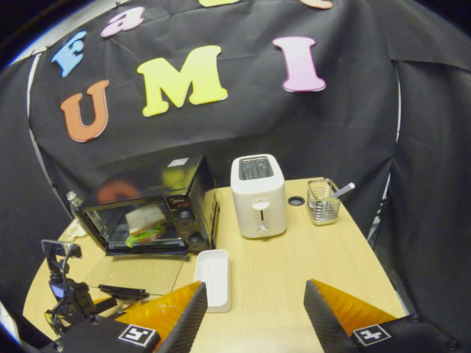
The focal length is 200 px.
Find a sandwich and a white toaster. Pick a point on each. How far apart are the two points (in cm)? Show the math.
Sandwich: pixel (147, 219), depth ~ 51.2 cm
White toaster: pixel (256, 174), depth ~ 48.9 cm
Difference in the image plane ~ 32.9 cm
Depth difference = 51.2 - 48.9 = 2.3 cm
Total distance = sqrt(difference in the image plane**2 + depth difference**2) = sqrt(32.9**2 + 2.3**2) = 33.0 cm
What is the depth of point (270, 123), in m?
0.710
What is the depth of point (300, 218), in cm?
55.7
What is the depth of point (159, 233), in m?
0.502
